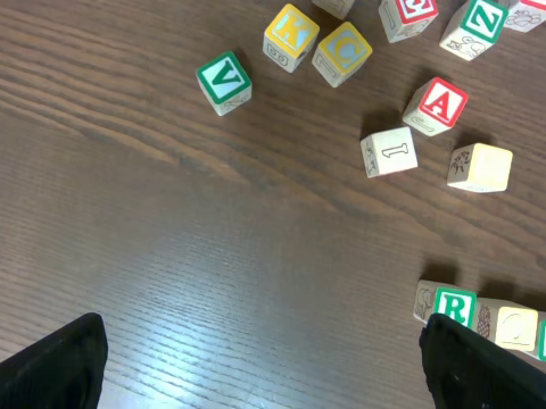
Prompt: Are the robot's fingers to the right of the cube at [342, 52]? Answer yes or no.
Response: No

Prompt: Horizontally, is the pale block at [388, 148] on the left of the gripper? Answer yes or no.
Response: No

Prompt: In screen terms, is the cube at [342, 52] up or down from the pale block at [388, 148]?
Response: Up

